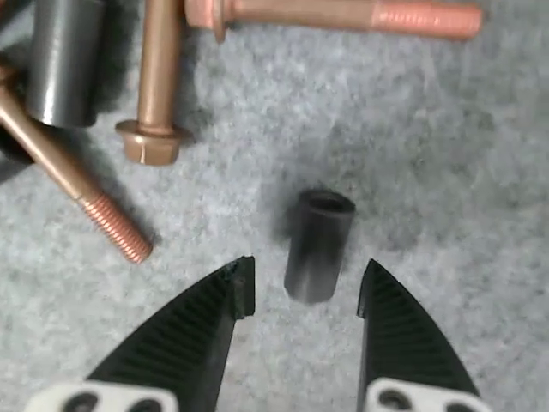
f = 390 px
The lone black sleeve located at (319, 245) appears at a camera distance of 11.8 centimetres.
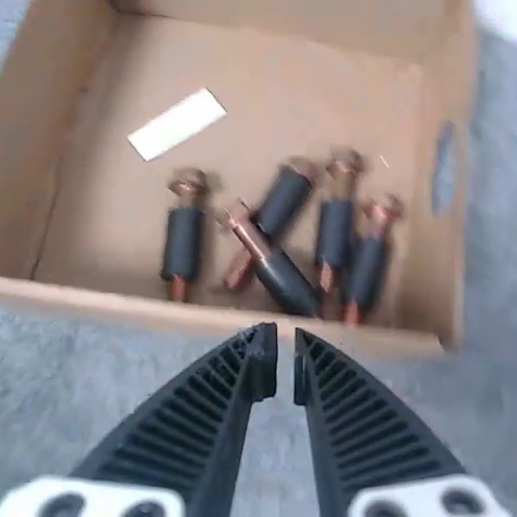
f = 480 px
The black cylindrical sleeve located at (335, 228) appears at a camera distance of 24.0 centimetres.
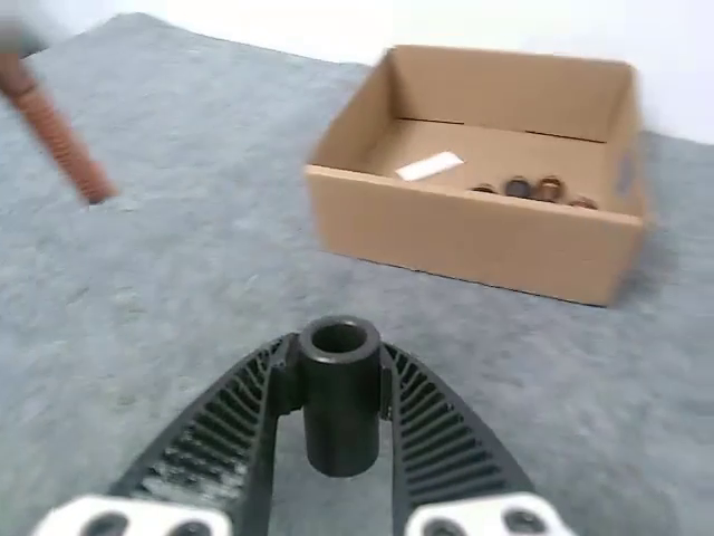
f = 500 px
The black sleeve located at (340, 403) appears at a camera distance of 12.3 centimetres.
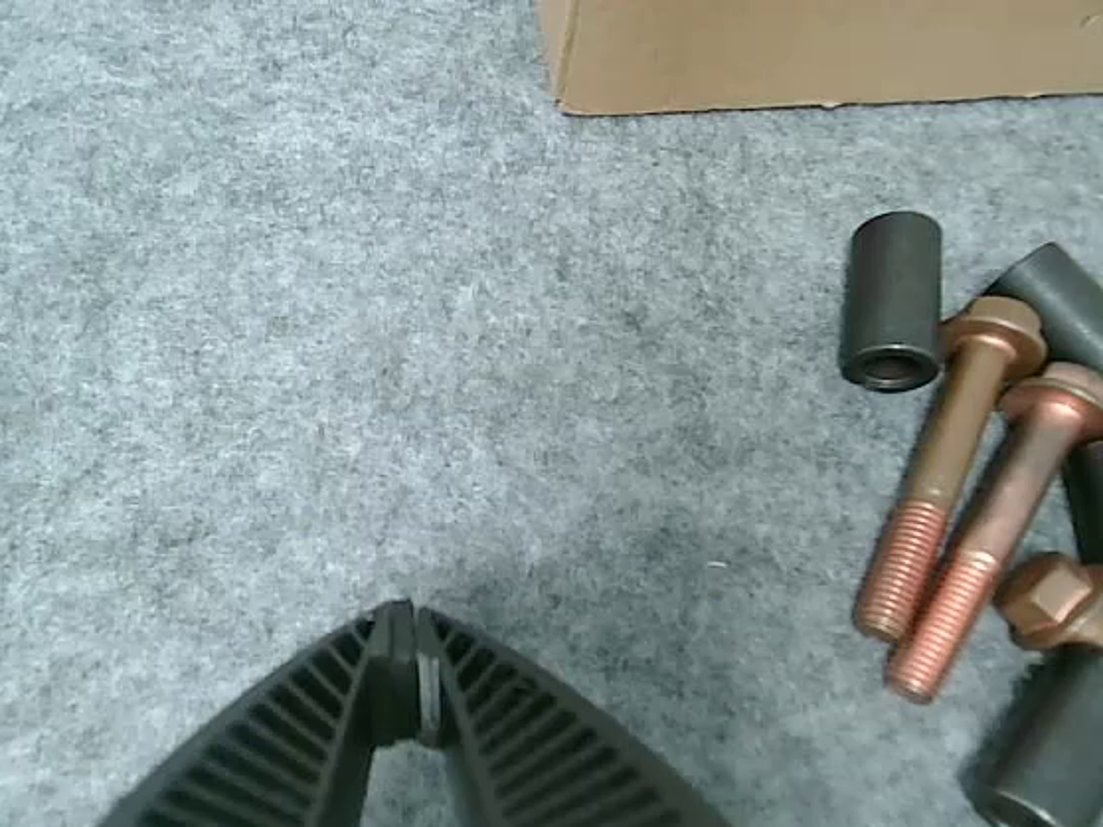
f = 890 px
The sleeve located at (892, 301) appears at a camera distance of 18.1 centimetres.
